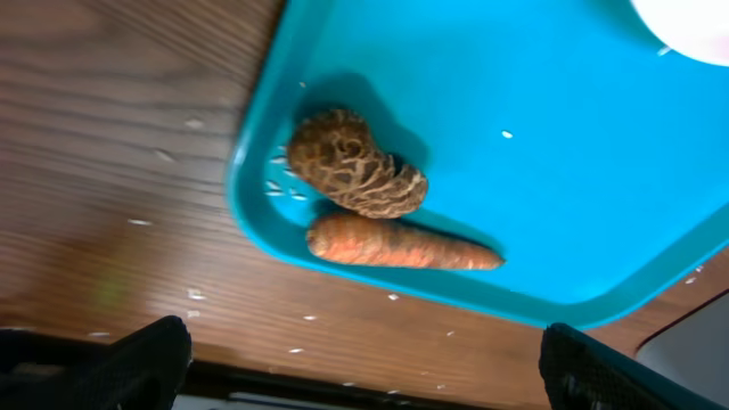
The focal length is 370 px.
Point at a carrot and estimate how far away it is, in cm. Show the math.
Location: (353, 239)
Endpoints: (403, 267), (407, 225)
Span in pixels = √((407 − 403)² + (267 − 225)²) = 42 px
Physical span ≈ 2.2 cm
Depth = focal length × physical span / span in pixels = 370 × 2.2 / 42 = 19.4 cm
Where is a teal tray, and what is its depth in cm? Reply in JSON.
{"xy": [590, 195], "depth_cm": 21.5}
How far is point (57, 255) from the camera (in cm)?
19.1
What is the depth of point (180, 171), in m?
0.172
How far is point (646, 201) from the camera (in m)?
0.226
